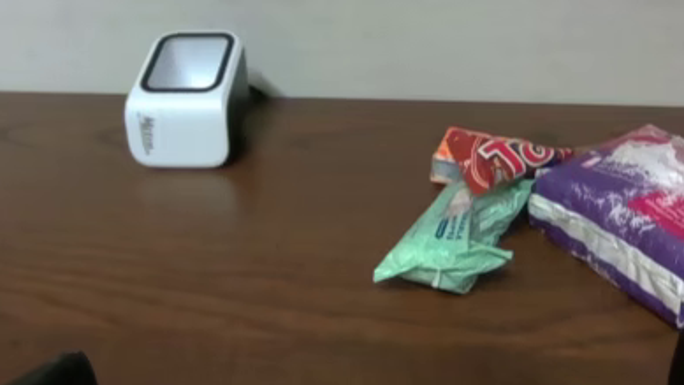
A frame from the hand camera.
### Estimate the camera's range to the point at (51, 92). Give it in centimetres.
Approximately 67.9 cm.

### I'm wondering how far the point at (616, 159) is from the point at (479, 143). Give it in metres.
Approximately 0.090 m.

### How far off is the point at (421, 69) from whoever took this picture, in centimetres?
Approximately 60.0 cm.

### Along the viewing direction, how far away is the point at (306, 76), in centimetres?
Approximately 62.3 cm.

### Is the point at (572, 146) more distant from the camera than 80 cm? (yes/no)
No.

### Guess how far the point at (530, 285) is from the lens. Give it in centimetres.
Approximately 36.3 cm.

